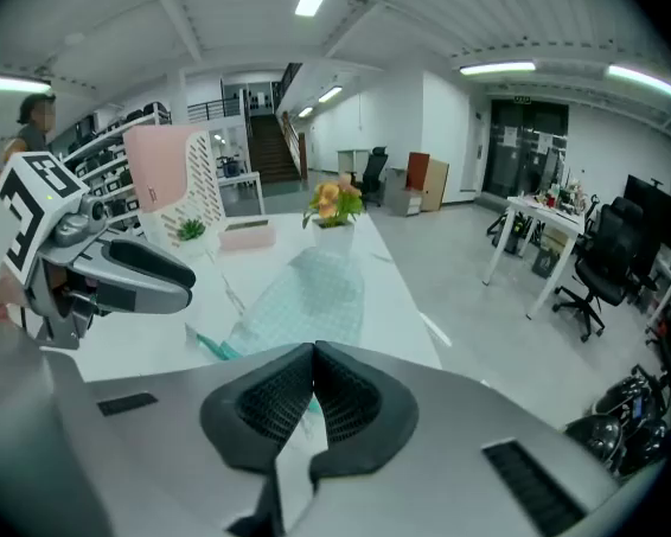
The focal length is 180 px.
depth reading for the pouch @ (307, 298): 0.22 m
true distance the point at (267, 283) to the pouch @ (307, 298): 0.11 m
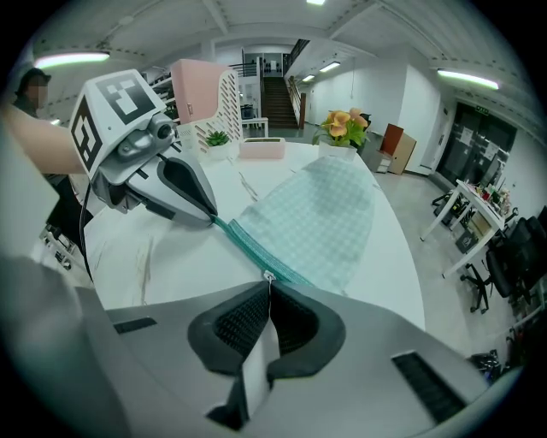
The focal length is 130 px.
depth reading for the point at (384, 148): 2.00 m
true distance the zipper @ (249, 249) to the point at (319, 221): 0.09 m
